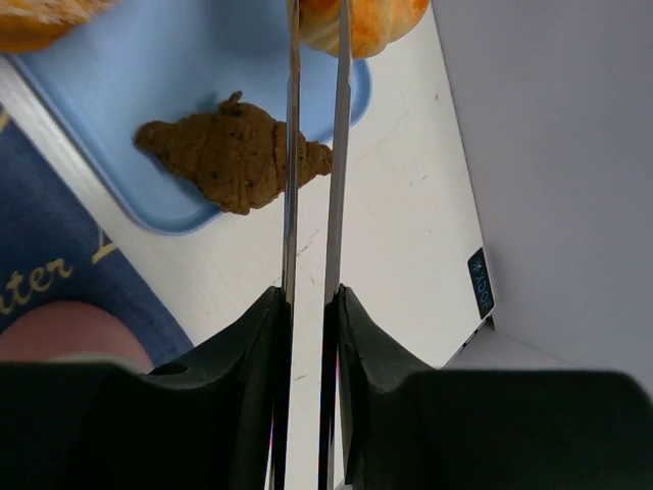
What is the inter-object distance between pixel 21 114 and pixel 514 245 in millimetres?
484

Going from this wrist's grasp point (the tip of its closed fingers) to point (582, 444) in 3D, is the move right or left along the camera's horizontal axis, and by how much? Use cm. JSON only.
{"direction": "right", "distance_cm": 2.6}

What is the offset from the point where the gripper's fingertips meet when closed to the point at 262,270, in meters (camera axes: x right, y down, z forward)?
(-0.047, -0.001, 0.183)

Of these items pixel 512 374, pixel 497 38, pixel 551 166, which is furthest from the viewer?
pixel 551 166

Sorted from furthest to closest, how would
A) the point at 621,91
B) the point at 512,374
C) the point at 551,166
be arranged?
the point at 551,166 > the point at 621,91 > the point at 512,374

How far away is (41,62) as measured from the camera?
0.704 feet

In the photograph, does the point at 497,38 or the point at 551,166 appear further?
the point at 551,166

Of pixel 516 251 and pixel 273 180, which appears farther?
pixel 516 251

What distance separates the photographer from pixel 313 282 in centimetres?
36.8

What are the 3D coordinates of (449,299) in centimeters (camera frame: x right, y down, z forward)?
(15.5, 6.1, 50.5)

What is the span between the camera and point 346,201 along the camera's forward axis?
14.42 inches

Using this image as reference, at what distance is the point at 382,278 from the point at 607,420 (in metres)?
0.39

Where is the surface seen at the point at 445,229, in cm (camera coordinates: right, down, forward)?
(13.8, -2.6, 46.4)

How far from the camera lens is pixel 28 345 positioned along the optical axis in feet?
0.59

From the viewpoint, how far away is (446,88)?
40.8 centimetres

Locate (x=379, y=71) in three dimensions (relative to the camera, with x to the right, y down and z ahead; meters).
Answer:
(0.046, -0.159, 0.353)

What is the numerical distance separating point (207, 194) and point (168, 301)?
95 mm

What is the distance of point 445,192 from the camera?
0.45m

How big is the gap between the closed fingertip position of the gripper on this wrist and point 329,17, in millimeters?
143

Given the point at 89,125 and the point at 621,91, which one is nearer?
the point at 89,125

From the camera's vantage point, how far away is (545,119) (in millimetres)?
364

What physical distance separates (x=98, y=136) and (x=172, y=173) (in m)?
0.05

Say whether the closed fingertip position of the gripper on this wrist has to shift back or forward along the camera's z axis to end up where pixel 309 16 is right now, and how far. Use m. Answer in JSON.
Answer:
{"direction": "forward", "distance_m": 0.049}

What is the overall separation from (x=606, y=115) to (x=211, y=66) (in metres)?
0.31

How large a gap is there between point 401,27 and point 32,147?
0.21m

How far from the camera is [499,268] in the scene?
0.53 m

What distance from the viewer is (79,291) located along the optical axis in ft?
0.82
